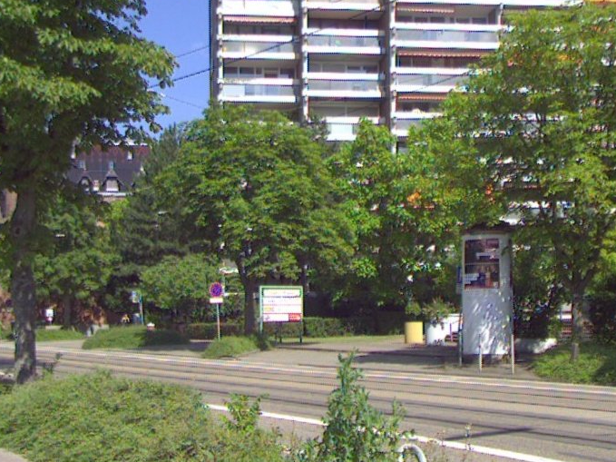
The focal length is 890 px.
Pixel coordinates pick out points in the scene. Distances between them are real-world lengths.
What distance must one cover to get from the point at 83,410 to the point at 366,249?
40.3 metres

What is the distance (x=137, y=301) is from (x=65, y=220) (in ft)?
26.2

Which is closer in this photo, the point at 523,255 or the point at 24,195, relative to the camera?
the point at 24,195

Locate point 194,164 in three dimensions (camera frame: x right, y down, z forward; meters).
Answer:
(-4.89, -2.70, 38.63)

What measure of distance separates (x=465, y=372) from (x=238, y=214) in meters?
17.4

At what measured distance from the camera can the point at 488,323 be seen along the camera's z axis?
2740cm

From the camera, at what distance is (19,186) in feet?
47.2

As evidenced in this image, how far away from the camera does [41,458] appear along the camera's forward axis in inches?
364

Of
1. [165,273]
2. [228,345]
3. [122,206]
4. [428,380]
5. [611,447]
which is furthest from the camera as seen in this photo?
[122,206]

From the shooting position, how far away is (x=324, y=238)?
39.9m

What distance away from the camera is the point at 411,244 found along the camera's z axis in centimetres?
4930

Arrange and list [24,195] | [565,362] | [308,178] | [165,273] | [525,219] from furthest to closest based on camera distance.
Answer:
[165,273]
[308,178]
[525,219]
[565,362]
[24,195]

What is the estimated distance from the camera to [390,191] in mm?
47517

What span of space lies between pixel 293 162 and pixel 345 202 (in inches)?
426

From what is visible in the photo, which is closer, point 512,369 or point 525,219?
point 512,369

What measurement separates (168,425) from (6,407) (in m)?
3.00

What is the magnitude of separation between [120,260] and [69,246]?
13.1 ft

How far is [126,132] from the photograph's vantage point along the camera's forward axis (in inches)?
553

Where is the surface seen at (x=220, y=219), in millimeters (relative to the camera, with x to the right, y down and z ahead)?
(-3689, -439, 37458)

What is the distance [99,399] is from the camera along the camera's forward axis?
33.4 feet

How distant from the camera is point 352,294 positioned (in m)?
57.4

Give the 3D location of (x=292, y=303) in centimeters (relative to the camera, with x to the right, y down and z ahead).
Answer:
(-94, 403, 5145)

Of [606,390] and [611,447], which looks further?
[606,390]
